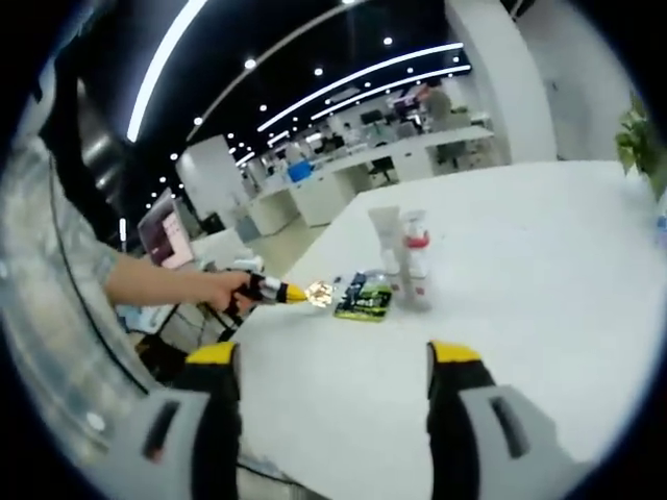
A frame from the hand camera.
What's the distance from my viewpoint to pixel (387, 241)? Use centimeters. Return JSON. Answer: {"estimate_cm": 36.5}
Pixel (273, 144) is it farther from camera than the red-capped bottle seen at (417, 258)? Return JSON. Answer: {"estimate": true}
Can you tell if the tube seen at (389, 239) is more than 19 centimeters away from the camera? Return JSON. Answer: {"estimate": true}
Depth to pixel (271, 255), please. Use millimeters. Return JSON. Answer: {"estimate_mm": 3004}
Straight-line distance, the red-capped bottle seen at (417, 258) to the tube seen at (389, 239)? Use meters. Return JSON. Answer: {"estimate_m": 0.063}
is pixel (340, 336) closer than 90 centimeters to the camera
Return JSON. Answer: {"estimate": true}
